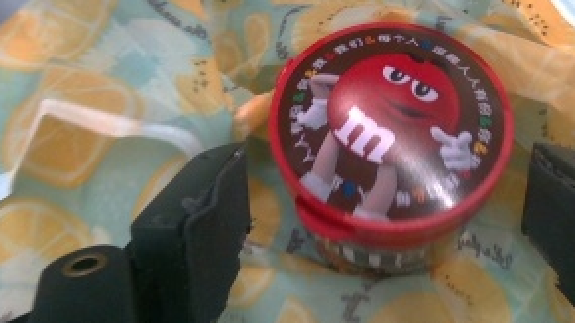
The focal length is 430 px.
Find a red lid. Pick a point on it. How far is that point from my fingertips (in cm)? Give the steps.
Where the fingertips would meet: at (384, 171), depth: about 11.2 cm
Red lid: at (389, 121), depth: about 11.0 cm
Forward = object depth - fingertip depth = 11.0 - 11.2 = -0.2 cm
Right of the fingertips: about 0.1 cm
Down from the fingertips: about -1.3 cm
Total distance = sqrt(forward^2 + right^2 + down^2) = sqrt((-0.2)^2 + 0.1^2 + (-1.3)^2) = 1.3 cm
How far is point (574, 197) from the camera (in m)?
0.080
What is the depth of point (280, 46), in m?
0.157
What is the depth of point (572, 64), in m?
0.110
